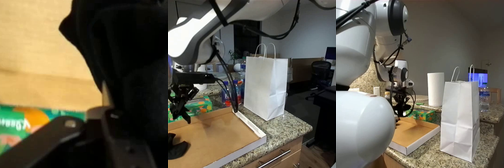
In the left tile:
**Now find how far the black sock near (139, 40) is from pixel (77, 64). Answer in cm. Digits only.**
18.0

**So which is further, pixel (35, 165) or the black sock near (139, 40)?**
black sock near (139, 40)

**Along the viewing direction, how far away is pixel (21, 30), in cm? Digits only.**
27.7

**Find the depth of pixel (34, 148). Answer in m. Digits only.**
0.105

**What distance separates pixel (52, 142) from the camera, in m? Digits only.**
0.109

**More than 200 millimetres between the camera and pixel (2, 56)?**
yes

